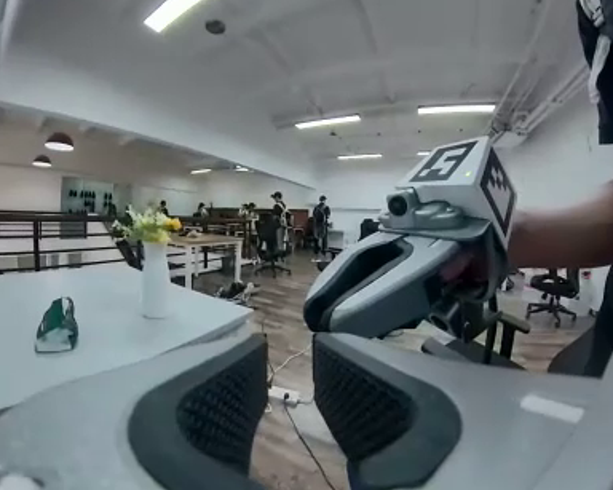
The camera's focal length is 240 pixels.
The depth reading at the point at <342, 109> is 4.66 m.
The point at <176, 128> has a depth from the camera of 3.23 m.
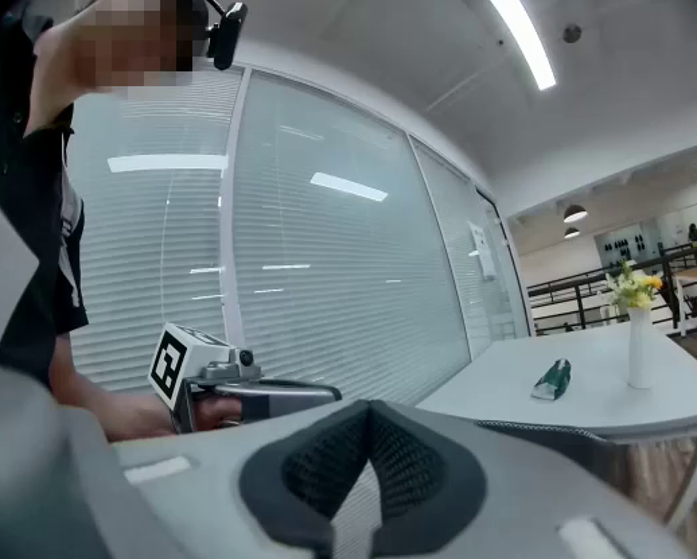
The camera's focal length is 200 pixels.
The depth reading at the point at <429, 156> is 1.58 m.
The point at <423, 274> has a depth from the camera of 1.00 m.
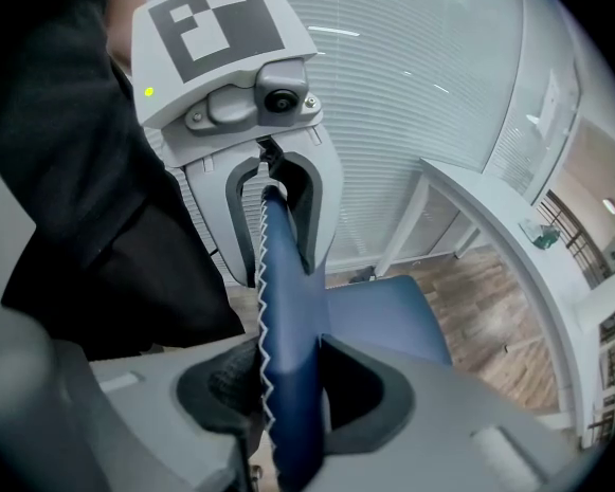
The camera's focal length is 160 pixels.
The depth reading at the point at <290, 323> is 0.09 m.
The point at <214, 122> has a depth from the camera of 0.07 m.
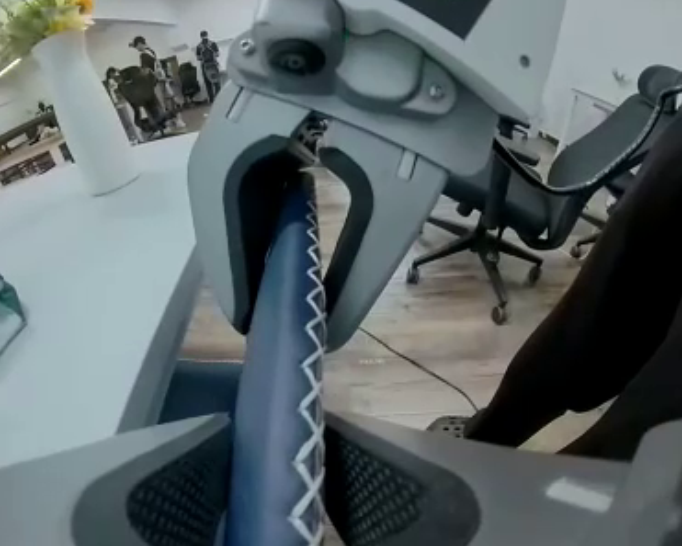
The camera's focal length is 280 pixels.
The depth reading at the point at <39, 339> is 0.13 m.
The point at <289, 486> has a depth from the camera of 0.06 m.
